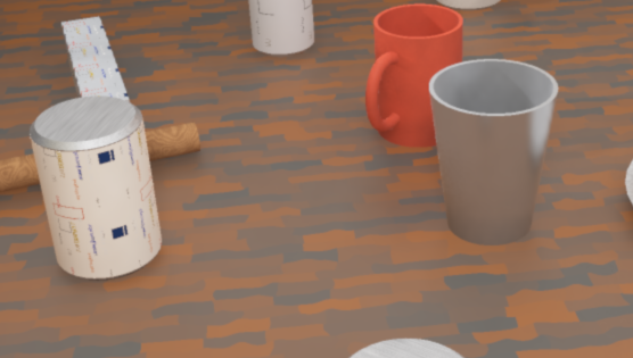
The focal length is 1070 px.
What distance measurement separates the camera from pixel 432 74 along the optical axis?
85.0cm

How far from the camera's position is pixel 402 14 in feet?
2.935

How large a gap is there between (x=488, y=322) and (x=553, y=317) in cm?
4.2

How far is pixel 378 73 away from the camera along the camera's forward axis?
83.1cm

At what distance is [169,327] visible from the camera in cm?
69.9

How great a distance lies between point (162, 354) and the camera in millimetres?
677

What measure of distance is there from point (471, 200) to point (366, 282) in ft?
0.305

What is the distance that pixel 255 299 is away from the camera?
719 mm

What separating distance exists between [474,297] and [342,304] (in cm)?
8.8

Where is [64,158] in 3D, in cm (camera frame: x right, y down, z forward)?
(-16.2, -1.3, 69.5)

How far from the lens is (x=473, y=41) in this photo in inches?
41.85

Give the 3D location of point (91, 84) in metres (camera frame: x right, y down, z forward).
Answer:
(-0.192, -0.081, 0.920)

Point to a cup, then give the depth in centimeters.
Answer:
(491, 146), 70.3 centimeters

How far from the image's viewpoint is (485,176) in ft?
2.359

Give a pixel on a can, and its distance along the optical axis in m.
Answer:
(97, 186), 0.706 m
